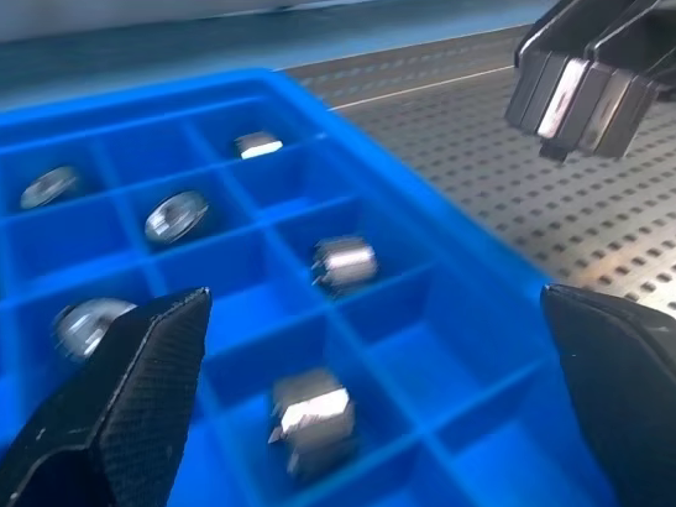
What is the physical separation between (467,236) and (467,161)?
6.78 inches

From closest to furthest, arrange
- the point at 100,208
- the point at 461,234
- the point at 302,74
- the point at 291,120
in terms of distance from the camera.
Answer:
1. the point at 461,234
2. the point at 100,208
3. the point at 291,120
4. the point at 302,74

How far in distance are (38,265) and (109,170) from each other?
0.059 meters

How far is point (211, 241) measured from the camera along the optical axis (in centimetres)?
20.4

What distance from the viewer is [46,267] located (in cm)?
21.6

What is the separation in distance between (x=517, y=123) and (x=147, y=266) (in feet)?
0.479

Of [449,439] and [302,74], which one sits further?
[302,74]

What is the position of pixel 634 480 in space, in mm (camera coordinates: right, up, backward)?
(44, -34, -72)

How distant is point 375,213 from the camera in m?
0.221

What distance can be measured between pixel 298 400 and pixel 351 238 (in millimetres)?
82

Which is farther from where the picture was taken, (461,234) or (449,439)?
(461,234)

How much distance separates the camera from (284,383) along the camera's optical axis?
15.9cm

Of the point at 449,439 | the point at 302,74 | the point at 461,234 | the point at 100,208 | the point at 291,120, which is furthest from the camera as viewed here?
the point at 302,74

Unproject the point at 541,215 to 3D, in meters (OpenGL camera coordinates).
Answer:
(0.123, 0.023, -0.297)

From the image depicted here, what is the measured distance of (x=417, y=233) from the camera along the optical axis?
0.201 meters

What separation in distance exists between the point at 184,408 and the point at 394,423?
3.39 inches

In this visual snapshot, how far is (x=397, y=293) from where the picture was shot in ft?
0.635

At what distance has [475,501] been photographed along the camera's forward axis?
5.00 inches

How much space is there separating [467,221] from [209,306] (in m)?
0.122

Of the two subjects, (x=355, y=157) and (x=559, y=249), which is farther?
(x=559, y=249)

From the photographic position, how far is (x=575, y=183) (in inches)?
12.87

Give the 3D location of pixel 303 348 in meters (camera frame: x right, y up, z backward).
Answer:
(-0.013, -0.035, -0.179)

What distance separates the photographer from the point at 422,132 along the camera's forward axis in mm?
372
